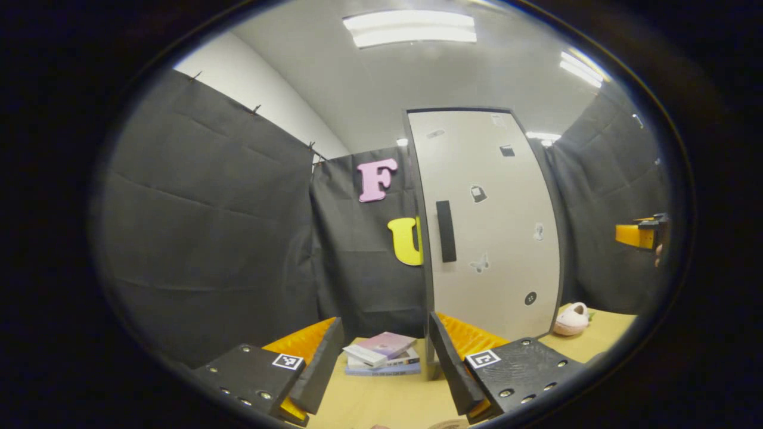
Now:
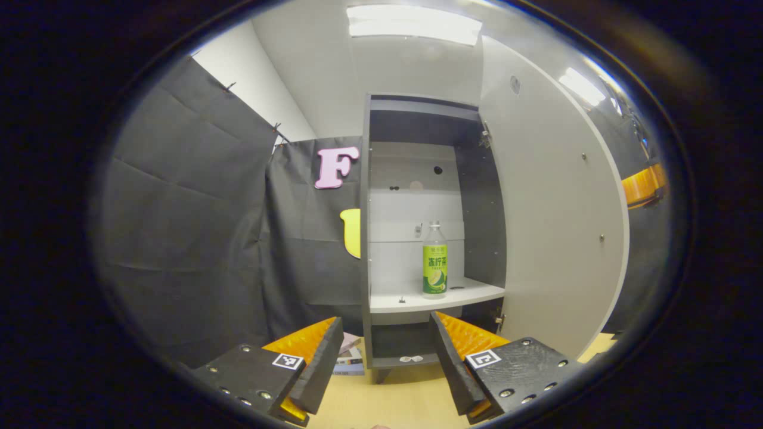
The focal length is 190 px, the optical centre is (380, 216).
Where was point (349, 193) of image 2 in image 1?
[394, 204]
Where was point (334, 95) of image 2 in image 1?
[358, 109]
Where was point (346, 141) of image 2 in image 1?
[382, 154]
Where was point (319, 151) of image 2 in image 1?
[358, 166]
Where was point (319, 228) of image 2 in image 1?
[368, 240]
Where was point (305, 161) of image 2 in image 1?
[346, 176]
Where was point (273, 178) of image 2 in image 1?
[317, 196]
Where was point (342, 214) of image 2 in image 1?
[389, 225]
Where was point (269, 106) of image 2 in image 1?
[298, 125]
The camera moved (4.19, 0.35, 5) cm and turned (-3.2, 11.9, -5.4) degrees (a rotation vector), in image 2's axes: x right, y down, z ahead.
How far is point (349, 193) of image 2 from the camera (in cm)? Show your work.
Same point in image 1: (394, 204)
Lens distortion: small
With the camera's turn undone = (394, 204) rotated by (3.2, -11.9, 5.4) degrees = (356, 193)
Disparity in x = 356 − 349 = 7 px, too small to triangulate
Estimated depth ≈ 112.4 cm
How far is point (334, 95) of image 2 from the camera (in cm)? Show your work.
Same point in image 1: (358, 109)
Lens distortion: too large to triangulate
Estimated depth ≈ 246.4 cm
